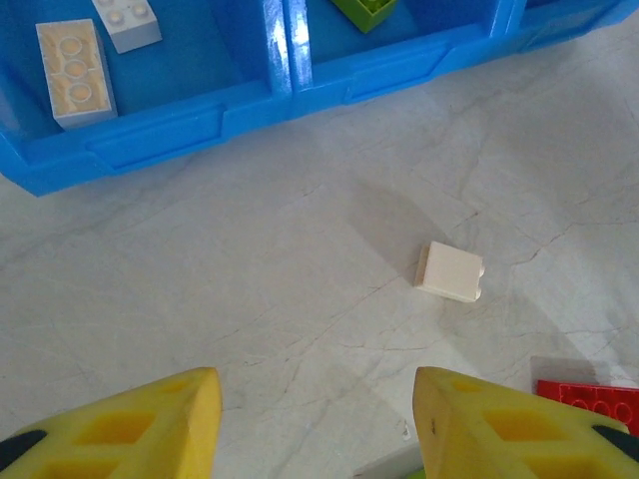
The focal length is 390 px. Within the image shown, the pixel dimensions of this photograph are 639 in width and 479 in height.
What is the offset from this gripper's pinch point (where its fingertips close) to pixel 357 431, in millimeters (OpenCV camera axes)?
(27, 83, 149)

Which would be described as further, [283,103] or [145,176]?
[145,176]

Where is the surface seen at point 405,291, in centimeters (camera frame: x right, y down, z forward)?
(6.3, 3.5, 26.7)

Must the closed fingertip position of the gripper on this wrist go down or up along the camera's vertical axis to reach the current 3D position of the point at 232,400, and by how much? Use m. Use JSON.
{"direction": "down", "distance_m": 0.060}

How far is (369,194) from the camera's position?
0.913 ft

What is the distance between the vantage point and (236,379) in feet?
0.775

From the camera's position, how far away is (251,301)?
0.813 ft

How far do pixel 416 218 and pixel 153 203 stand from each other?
17.9 cm

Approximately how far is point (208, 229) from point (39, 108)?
0.124 meters

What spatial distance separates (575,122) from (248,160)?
0.275m

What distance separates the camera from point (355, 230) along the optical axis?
271 millimetres

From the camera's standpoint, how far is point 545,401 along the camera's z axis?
71 mm

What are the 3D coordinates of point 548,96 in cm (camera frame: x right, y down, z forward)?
(19.8, -12.2, 32.7)

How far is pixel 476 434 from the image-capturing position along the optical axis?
6.2cm

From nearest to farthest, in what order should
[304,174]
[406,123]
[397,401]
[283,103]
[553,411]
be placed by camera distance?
[553,411]
[283,103]
[397,401]
[304,174]
[406,123]

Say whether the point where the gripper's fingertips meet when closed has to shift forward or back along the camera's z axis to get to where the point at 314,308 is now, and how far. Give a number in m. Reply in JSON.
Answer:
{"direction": "forward", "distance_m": 0.161}

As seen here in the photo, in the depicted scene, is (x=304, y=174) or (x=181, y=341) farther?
(x=304, y=174)

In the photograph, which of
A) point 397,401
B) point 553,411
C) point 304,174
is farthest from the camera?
point 304,174

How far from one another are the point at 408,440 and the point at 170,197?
21.8cm

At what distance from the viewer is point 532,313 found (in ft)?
0.919

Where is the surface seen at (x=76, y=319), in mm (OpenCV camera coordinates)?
(-139, 46, 228)

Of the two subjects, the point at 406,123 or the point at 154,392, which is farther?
the point at 406,123

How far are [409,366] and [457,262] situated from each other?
7.6cm

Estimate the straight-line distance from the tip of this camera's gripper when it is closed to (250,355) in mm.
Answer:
157

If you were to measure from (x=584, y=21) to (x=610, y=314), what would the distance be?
0.737ft

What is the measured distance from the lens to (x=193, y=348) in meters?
0.236

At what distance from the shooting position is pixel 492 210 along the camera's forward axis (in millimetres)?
293
